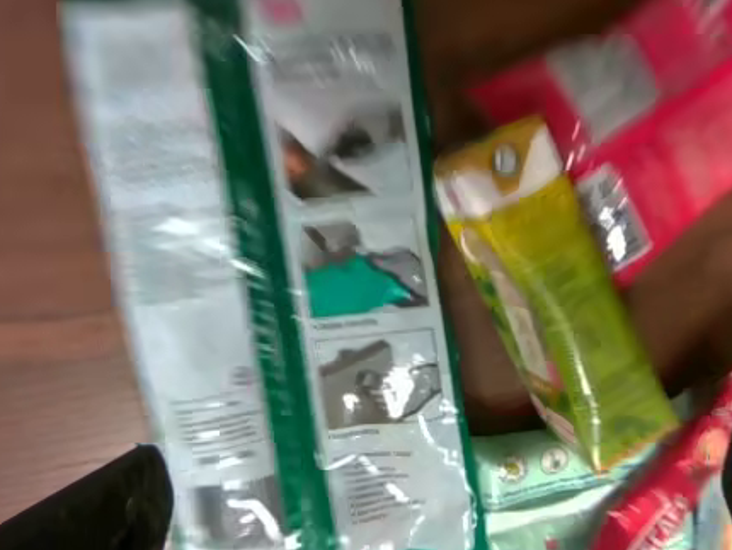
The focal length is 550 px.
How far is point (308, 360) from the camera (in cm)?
23.3
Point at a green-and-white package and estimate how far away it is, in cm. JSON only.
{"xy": [251, 92], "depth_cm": 21.8}
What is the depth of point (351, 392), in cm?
23.3
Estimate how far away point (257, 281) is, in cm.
22.8
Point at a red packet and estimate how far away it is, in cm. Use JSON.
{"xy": [644, 521], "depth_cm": 24.5}
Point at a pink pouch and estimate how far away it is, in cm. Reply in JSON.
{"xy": [673, 99], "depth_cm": 22.6}
